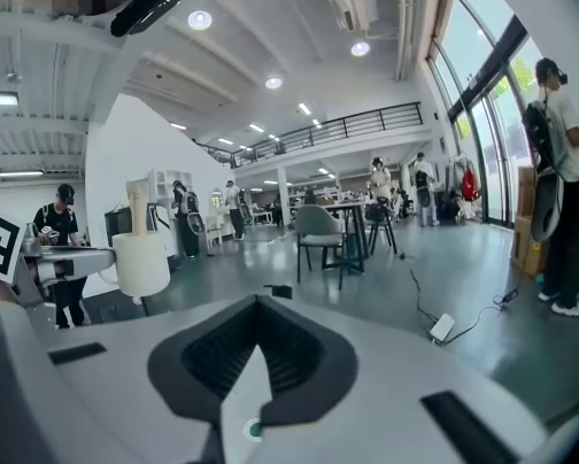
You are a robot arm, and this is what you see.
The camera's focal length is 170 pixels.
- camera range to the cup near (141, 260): 20 centimetres
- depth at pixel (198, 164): 369 centimetres
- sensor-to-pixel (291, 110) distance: 653 centimetres
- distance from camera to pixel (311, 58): 441 centimetres
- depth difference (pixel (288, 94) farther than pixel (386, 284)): 405 centimetres
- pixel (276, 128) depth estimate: 776 centimetres
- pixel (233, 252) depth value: 320 centimetres
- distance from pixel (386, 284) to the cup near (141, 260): 183 centimetres
